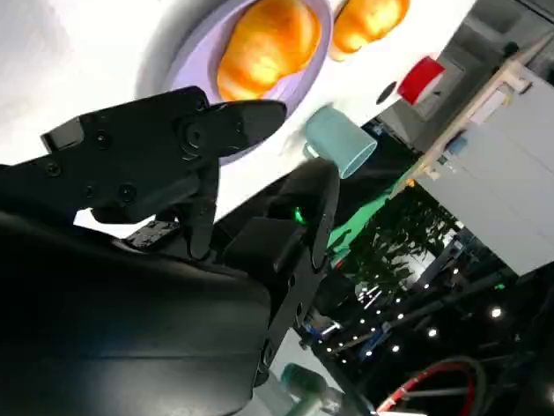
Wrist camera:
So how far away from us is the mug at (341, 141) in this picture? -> The depth is 51.7 cm.
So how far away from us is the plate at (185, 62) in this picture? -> The depth is 24.9 cm.
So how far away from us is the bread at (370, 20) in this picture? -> The depth is 35.9 cm.
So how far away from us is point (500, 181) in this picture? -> The depth is 220.5 cm.
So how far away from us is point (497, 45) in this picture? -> The depth is 187.0 cm.
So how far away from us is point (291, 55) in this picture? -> The depth is 27.9 cm.
